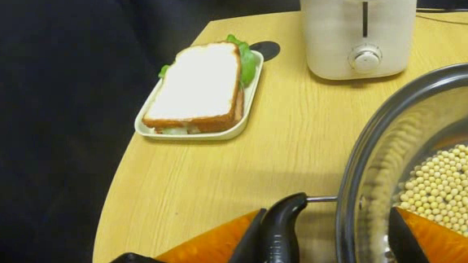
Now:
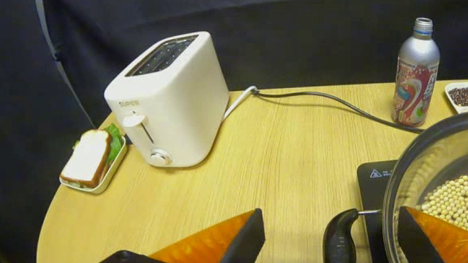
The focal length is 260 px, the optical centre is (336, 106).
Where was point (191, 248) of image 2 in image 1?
on the gripper
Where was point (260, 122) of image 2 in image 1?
[435, 39]
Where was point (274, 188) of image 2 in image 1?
out of view
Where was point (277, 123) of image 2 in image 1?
[454, 41]
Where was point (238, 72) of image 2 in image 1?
out of view
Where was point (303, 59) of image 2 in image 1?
out of view
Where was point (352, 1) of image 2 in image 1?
out of view
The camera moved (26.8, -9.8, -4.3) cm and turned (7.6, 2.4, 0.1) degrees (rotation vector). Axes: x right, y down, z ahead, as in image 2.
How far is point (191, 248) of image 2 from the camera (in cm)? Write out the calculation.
Same point in image 1: it moves with the camera, so can't triangulate
Depth by eye ≈ 8.8 cm
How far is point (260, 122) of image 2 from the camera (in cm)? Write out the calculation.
Same point in image 1: (435, 39)
Lens distortion: too large to triangulate
Depth by eye ≈ 43.3 cm
